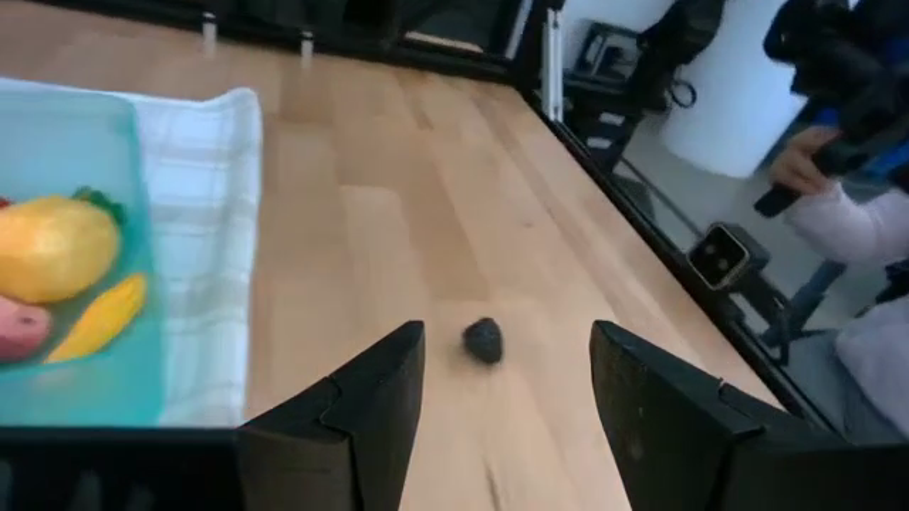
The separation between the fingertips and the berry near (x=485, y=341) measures 16.1 centimeters.
